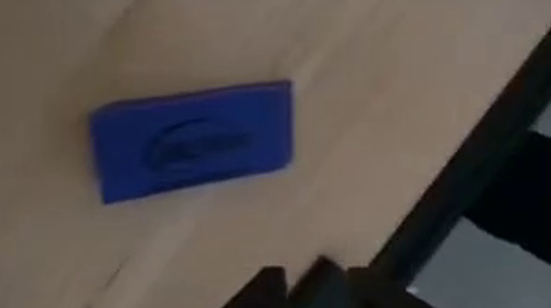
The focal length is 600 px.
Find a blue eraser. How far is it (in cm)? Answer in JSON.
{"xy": [193, 140], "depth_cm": 13.6}
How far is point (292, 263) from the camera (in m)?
0.172
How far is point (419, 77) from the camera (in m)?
0.167
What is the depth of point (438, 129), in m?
0.178
